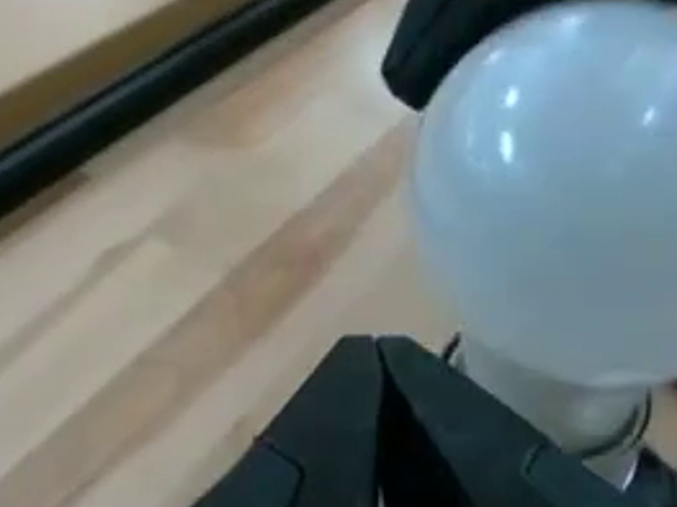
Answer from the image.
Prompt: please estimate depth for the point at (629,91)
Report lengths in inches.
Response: 4.3 in

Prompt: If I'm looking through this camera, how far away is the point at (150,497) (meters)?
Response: 0.237 m

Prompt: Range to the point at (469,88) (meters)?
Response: 0.118 m

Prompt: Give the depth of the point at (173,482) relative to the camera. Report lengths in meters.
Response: 0.240 m

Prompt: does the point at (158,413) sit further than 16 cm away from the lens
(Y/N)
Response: Y

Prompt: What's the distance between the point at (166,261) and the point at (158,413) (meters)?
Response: 0.073 m

